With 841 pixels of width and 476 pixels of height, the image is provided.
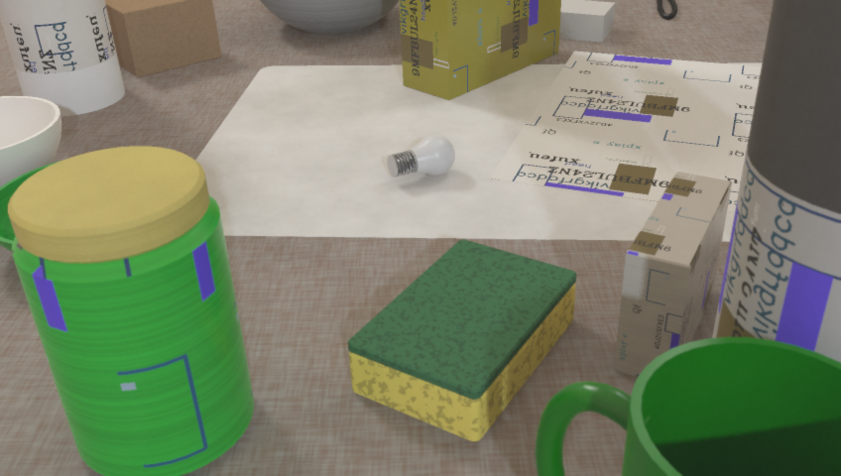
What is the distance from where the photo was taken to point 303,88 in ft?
2.592

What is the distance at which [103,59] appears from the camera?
2.472ft

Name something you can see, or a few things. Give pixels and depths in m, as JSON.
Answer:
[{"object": "bulb", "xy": [423, 158], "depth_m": 0.606}, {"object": "jar", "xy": [135, 308], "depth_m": 0.324}]

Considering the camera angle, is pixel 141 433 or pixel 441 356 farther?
pixel 441 356

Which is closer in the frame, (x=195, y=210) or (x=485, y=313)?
(x=195, y=210)

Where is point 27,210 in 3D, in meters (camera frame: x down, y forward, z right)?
(-0.010, 0.322, -0.150)

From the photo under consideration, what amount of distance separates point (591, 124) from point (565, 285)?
0.289 metres

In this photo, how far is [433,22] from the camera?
726 mm

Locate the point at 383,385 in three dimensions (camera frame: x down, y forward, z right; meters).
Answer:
(0.071, 0.404, -0.018)

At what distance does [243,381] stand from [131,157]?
0.112 m

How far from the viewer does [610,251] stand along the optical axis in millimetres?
527

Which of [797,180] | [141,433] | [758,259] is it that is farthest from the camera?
[141,433]

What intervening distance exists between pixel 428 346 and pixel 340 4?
0.562 m

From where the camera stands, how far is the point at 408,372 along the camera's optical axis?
15.35 inches

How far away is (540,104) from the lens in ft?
2.414

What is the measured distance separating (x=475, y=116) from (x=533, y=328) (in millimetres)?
341

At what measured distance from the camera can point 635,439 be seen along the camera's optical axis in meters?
0.235

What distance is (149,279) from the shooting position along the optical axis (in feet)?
1.053
